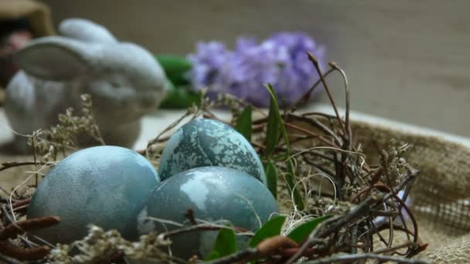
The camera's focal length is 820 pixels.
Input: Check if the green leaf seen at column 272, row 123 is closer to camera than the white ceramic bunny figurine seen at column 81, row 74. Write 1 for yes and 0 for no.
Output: 1
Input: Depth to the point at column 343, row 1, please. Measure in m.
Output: 0.68 m
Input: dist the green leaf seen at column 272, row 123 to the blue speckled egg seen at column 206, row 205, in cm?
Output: 7 cm
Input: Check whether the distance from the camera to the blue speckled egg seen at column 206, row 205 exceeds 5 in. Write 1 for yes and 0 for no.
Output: 1
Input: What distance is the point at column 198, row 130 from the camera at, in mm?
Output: 336 mm
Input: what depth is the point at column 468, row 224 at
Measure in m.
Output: 0.39 m
